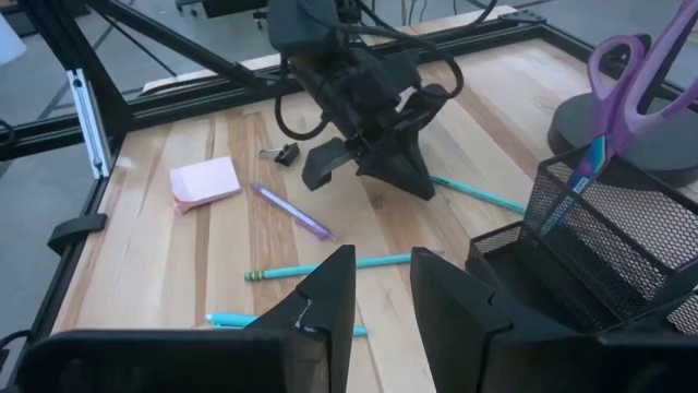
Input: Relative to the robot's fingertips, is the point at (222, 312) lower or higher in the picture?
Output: lower
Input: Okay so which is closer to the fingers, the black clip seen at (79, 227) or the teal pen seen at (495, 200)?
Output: the teal pen
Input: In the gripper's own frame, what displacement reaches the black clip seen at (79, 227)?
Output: left by 320 mm, down by 115 mm, forward by 265 mm
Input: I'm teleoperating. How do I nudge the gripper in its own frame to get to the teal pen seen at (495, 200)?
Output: right by 139 mm, down by 73 mm, forward by 243 mm
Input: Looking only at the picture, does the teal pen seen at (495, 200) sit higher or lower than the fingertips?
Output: higher
